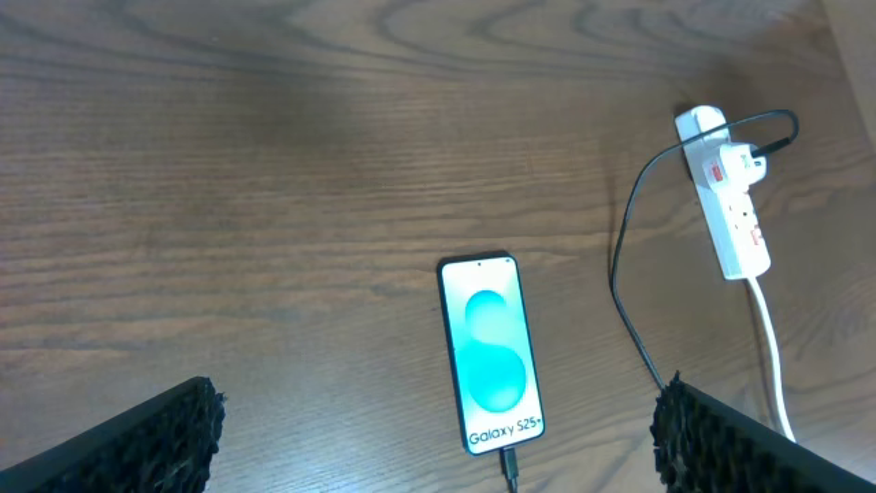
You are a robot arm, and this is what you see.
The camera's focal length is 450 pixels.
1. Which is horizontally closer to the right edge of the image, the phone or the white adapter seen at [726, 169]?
The white adapter
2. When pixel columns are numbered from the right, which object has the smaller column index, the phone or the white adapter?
The white adapter
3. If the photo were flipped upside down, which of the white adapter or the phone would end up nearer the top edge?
The phone
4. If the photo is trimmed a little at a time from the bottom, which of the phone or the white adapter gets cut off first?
The phone
